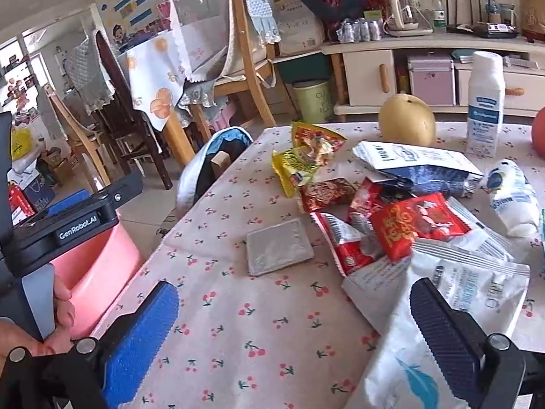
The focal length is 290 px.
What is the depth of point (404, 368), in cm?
14.9
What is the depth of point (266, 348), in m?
0.205
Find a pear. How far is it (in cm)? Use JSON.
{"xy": [407, 118], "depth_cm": 32.9}
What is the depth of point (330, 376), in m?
0.176
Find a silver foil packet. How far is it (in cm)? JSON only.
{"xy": [279, 246], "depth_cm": 28.0}
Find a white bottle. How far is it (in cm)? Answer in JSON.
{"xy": [487, 104], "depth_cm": 27.9}
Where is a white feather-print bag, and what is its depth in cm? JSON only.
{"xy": [417, 361], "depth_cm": 14.9}
